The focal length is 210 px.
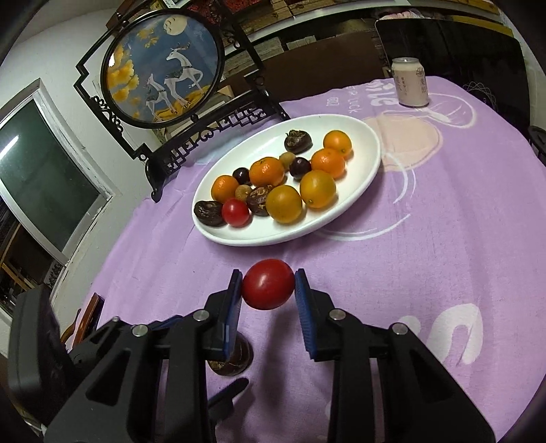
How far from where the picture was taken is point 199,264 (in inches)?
9.59

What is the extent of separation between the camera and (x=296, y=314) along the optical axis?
0.509 feet

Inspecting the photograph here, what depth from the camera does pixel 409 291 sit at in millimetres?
123

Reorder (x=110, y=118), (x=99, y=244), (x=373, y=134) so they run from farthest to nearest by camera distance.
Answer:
(x=99, y=244) → (x=110, y=118) → (x=373, y=134)

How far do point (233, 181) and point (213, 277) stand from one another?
12.4cm

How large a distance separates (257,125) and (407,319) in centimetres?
50.3

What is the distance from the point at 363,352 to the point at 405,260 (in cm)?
11.4

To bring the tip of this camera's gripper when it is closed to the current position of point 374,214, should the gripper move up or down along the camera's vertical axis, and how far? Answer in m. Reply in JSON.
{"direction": "up", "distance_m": 0.044}

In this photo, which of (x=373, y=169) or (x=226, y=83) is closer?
(x=373, y=169)

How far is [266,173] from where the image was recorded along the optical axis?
250 mm

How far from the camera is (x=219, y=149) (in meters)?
0.506

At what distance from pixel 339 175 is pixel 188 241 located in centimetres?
21.7

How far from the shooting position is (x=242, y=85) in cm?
98.3

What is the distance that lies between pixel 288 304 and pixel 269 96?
428 millimetres

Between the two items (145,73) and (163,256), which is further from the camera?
(145,73)

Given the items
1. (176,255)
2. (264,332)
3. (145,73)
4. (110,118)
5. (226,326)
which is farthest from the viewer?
(110,118)

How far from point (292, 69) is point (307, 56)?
113mm

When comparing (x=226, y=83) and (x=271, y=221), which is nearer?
(x=271, y=221)

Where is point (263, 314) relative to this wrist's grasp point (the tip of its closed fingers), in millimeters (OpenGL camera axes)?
(-7, -42, -37)

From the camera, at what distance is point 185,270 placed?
0.812ft

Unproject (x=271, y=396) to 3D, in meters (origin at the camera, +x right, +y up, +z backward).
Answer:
(0.001, -0.128, -0.115)

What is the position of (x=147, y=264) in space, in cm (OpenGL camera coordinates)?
(-20.2, -6.8, -29.9)

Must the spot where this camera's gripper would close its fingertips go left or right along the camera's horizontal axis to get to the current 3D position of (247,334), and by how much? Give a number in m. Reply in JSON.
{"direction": "left", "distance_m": 0.020}

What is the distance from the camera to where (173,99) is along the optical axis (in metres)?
0.390

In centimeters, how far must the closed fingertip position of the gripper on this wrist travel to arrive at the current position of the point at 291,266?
6.1

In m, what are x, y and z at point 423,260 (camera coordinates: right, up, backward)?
(0.120, -0.029, -0.131)

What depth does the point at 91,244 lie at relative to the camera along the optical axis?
929mm
